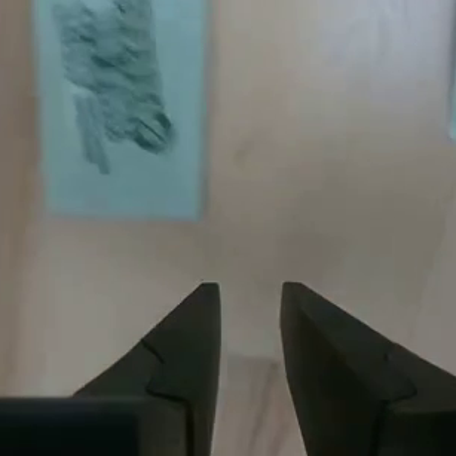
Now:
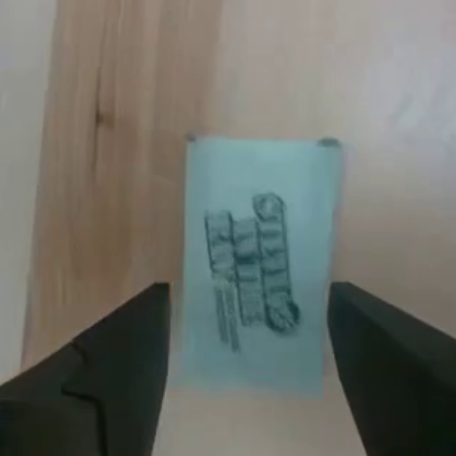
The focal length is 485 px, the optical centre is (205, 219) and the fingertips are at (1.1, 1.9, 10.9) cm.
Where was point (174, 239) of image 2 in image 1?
[24, 38]
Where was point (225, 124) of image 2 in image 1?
out of view
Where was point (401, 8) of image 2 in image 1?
out of view
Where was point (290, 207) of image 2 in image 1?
out of view
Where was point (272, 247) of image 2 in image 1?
[136, 46]
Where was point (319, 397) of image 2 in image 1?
[195, 220]
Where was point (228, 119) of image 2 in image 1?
out of view
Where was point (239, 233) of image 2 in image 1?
[96, 29]
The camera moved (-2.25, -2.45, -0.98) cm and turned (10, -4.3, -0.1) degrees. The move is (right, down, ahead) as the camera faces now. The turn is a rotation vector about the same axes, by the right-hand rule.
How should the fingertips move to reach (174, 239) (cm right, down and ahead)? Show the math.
In image 1: (24, 38)
Lens distortion: small
With the camera's turn undone = (24, 38) rotated by (-10, 4.3, 0.1) degrees = (72, 132)
Shift in y = 132 − 239 = -107 px
Pixels from centre = 132 − 219 = -87 px
Depth = (focal length × move down − pixels from centre × move ahead) / shift = (485 × (-2.45) − (-87) × (-0.98)) / (-107) = (-1188.25 − 85.26) / (-107) = -1273.51 / (-107) = 11.9 cm
Right of the camera = (x − centre x) × depth / focal length = (174 − 205) × 11.9 / 485 = -0.8 cm
Down from the camera = (y − centre y) × depth / focal length = (239 − 219) × 11.9 / 485 = 0.5 cm
From the fingertips = (right, down, depth) − fingertips = (-0.8, 0.5, 11.9) − (1.1, 1.9, 10.9) = (-1.9, -1.4, 1.0) cm
If I closed now, would that point be between the fingertips? maybe
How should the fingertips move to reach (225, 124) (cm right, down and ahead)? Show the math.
In image 1: out of view, so can't triangulate
Depth ≈ 11.2 cm
Right of the camera = (x − centre x) × depth / focal length = (225 − 205) × 11.2 / 485 = 0.5 cm
Down from the camera = (y − centre y) × depth / focal length = (124 − 219) × 11.2 / 485 = -2.2 cm
From the fingertips = (right, down, depth) − fingertips = (0.5, -2.2, 11.2) − (1.1, 1.9, 10.9) = (-0.6, -4.1, 0.3) cm
If I closed now, would that point be between the fingertips? no
